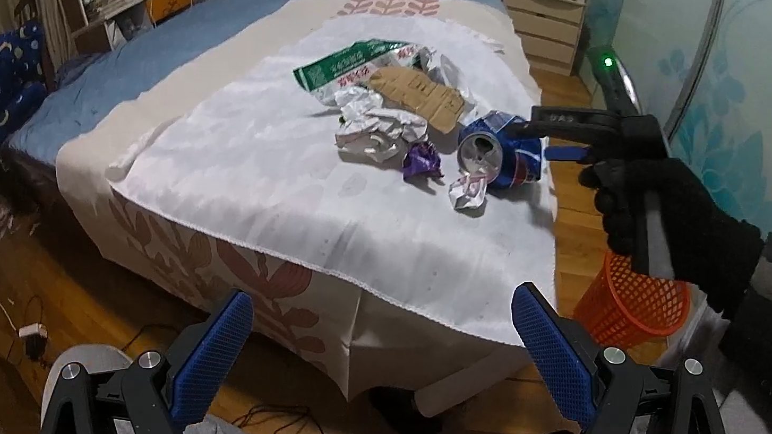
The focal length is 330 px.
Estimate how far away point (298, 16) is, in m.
0.973
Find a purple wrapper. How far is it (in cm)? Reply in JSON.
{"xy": [420, 163], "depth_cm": 30.5}
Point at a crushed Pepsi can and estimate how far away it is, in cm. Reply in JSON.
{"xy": [503, 152], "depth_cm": 30.2}
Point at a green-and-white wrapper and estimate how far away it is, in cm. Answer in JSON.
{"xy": [337, 67], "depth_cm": 42.1}
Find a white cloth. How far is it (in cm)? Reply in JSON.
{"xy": [252, 160], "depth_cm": 34.5}
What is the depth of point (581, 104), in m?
1.512
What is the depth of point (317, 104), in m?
0.482
